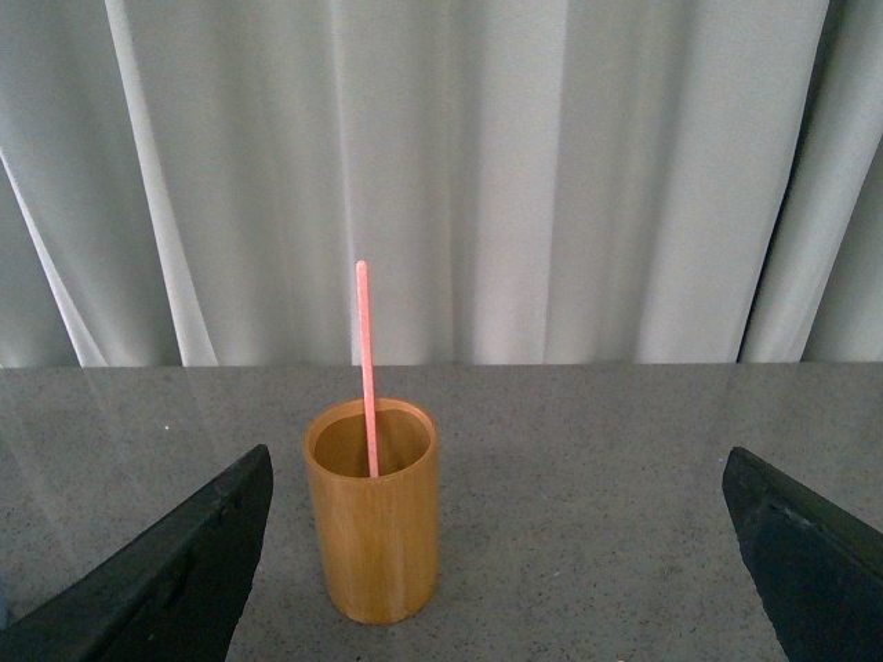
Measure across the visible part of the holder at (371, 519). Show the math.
Real size ≈ 7.6 cm
Opposite edges: (315, 512), (438, 509)
Size in pixels = sqrt((438 - 315)^2 + (512 - 509)^2) = 123 px
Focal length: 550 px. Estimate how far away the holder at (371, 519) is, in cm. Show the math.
Distance = focal length * real size / size in pixels = 550 * 7.6 / 123 = 34.0 cm
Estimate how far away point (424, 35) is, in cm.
48.3
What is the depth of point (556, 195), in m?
0.54
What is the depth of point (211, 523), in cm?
7.9
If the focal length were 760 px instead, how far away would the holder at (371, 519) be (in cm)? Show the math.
Distance = focal length * real size / size in pixels = 760 * 7.6 / 123 = 47.0 cm
